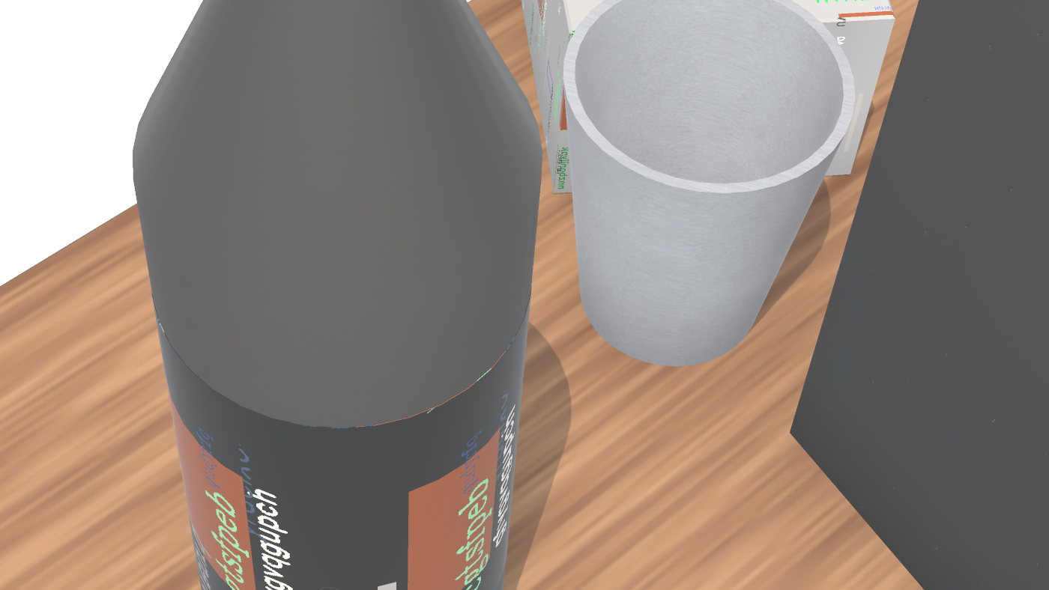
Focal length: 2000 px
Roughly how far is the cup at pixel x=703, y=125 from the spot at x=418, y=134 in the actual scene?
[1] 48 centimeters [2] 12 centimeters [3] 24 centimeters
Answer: 3
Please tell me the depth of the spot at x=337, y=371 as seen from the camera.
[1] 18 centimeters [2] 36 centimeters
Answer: 2
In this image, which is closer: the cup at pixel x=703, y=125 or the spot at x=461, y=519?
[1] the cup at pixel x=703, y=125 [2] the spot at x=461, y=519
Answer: 2
